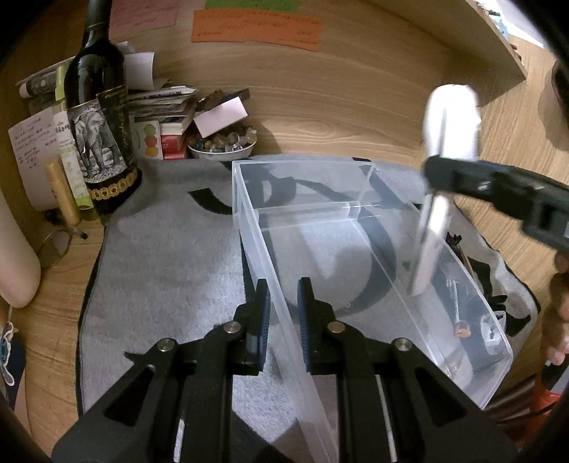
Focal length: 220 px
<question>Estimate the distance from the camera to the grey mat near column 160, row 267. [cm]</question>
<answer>18.0</answer>
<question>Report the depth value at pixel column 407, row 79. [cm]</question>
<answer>32.7</answer>
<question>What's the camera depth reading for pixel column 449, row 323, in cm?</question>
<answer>14.8</answer>
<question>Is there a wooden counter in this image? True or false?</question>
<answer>True.</answer>
